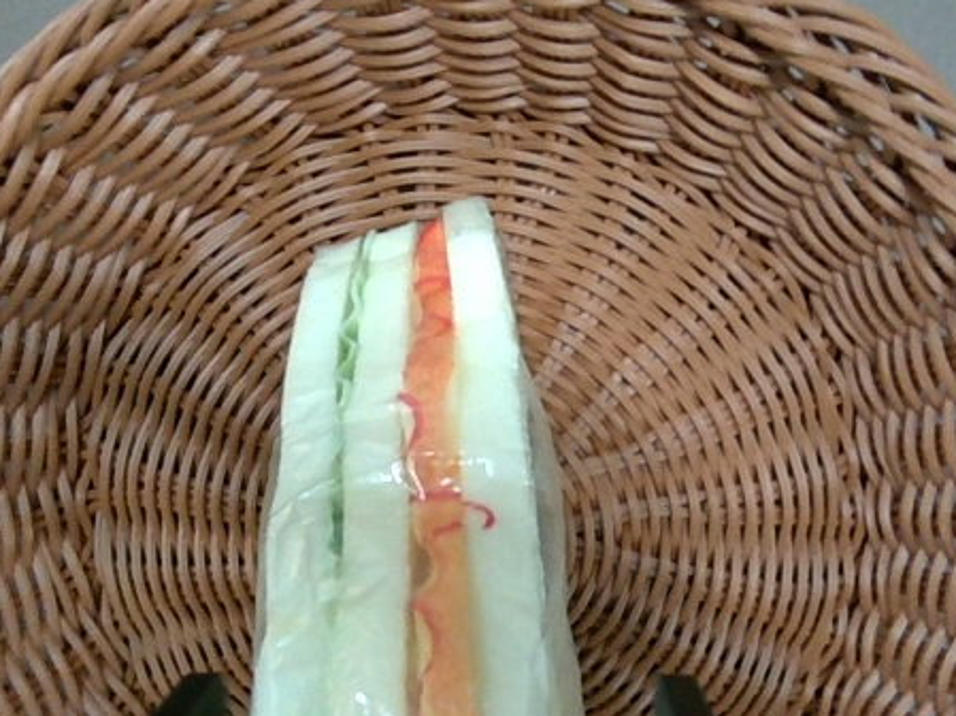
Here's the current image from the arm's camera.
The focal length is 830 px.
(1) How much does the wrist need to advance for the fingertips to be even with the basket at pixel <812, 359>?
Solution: 0.065 m more.
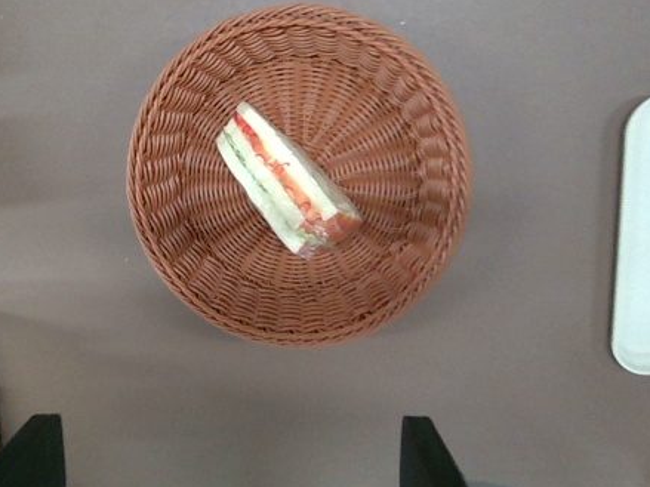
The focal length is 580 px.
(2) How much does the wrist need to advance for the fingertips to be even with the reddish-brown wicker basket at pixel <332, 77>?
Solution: 0.367 m more.
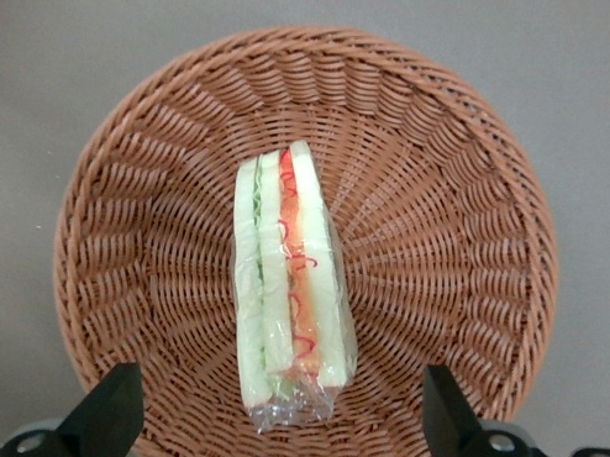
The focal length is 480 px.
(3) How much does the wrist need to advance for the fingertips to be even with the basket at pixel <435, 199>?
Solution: 0.153 m more.
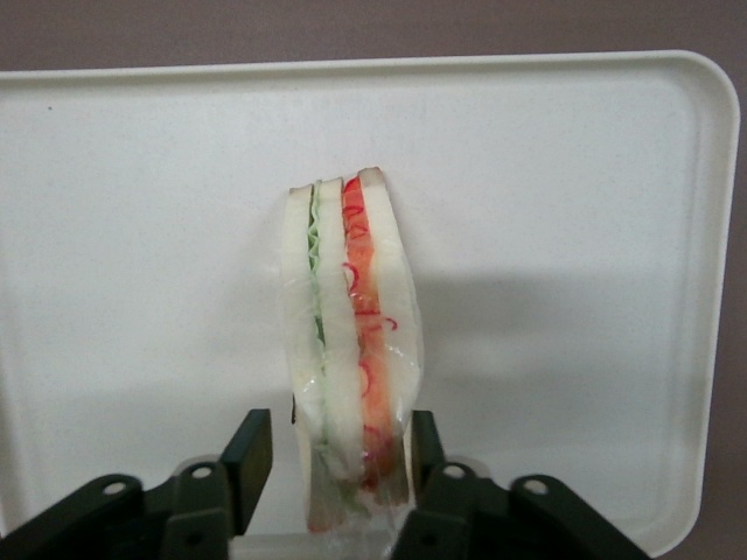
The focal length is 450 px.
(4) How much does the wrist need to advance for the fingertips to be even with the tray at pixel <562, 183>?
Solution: 0.075 m more.
